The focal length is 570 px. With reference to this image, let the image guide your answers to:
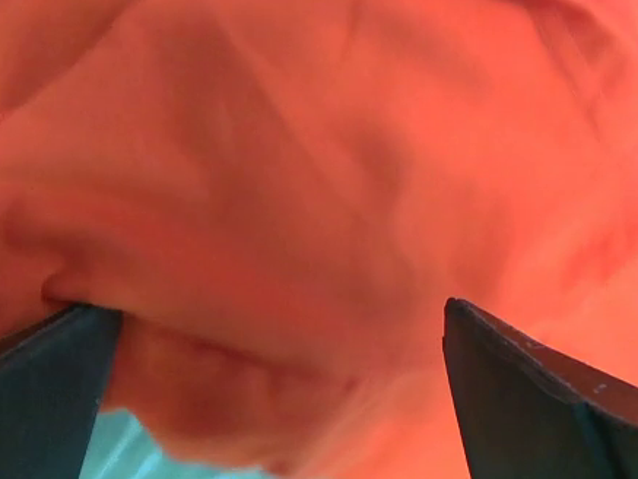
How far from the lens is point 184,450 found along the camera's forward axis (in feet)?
0.556

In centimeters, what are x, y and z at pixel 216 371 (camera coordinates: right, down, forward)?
(-2.9, 3.8, 16.3)

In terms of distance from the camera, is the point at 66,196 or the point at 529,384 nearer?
the point at 529,384

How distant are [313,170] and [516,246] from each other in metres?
0.080

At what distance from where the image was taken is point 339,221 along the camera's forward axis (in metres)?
0.160

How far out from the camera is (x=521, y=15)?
164mm

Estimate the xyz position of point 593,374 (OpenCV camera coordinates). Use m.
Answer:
(0.045, 0.022, 0.096)

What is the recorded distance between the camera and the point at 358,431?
19.3cm

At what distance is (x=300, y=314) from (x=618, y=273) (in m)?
0.130

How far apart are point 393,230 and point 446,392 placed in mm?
69

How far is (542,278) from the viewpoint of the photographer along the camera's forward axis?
0.661 feet

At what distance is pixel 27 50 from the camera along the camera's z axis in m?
0.121

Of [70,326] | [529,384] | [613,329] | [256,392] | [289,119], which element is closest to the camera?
[529,384]

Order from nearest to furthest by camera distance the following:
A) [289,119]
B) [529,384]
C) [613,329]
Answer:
[529,384] < [289,119] < [613,329]

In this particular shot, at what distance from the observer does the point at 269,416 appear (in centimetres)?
17.0

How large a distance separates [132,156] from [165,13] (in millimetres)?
33

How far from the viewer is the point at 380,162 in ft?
0.522

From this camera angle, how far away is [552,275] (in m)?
0.203

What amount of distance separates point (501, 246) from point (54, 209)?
134mm

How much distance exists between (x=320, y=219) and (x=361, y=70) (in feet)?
0.133

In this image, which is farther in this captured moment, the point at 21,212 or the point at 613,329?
the point at 613,329

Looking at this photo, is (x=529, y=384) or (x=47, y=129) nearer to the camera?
(x=529, y=384)

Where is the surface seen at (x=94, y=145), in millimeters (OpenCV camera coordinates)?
(-51, -21, 127)
